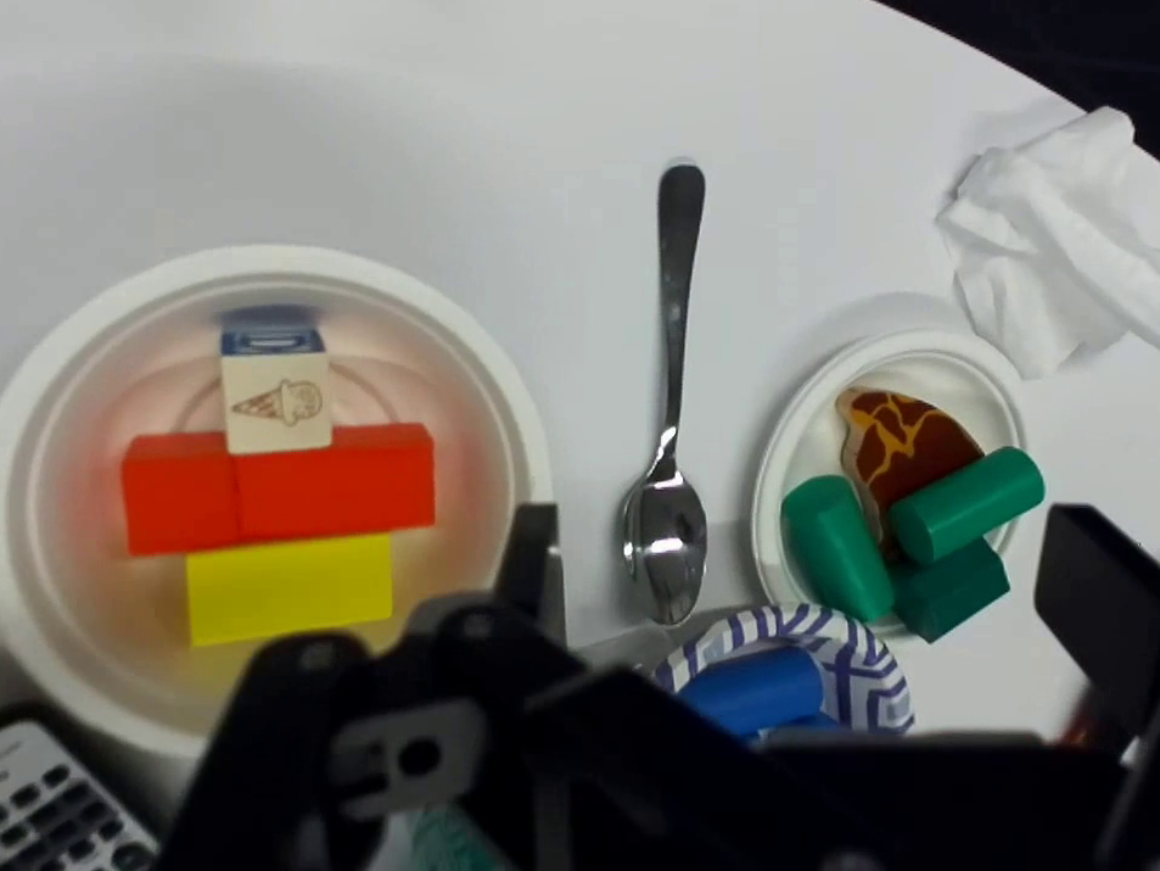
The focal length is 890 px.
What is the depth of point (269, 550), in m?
0.26
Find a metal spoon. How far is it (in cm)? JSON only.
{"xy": [662, 509], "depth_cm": 34.9}
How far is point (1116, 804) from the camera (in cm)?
7.7
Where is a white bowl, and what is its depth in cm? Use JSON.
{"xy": [116, 379], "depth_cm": 25.2}
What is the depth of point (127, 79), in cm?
27.3
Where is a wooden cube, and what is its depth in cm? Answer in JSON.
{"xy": [273, 357], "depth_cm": 26.1}
